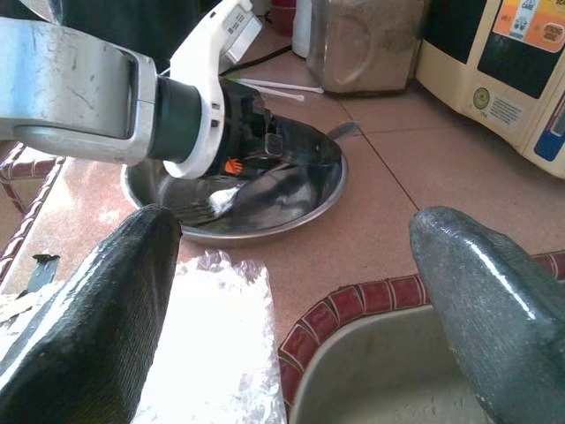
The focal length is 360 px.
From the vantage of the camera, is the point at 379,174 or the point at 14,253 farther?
the point at 379,174

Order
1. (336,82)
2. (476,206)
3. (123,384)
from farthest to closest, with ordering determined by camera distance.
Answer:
(336,82), (476,206), (123,384)

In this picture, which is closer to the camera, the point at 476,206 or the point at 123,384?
the point at 123,384

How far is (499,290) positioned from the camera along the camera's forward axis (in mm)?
64

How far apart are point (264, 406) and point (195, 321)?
54mm

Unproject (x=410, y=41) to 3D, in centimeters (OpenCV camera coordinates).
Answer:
(14.4, -18.4, 38.7)

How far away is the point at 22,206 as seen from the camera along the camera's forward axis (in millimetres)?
338

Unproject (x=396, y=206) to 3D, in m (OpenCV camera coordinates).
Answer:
(0.092, 0.000, 0.278)

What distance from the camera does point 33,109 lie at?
0.15 metres

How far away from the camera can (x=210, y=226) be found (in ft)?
0.84

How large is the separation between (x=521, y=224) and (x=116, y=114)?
0.29 metres

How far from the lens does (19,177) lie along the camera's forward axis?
327 mm

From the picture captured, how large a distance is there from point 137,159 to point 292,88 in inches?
12.07

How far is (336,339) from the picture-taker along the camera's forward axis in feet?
0.69

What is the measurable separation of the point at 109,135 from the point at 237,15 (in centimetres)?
11.7

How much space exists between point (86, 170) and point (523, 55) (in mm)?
386

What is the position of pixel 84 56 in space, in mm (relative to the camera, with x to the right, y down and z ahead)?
(-92, -70, 162)

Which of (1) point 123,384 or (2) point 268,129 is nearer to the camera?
(1) point 123,384

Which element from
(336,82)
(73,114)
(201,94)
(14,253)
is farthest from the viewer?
(336,82)

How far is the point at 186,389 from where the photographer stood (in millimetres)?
143

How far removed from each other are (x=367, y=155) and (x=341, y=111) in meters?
0.10

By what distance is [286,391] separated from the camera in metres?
0.17

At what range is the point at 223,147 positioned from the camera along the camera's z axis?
20.8 cm
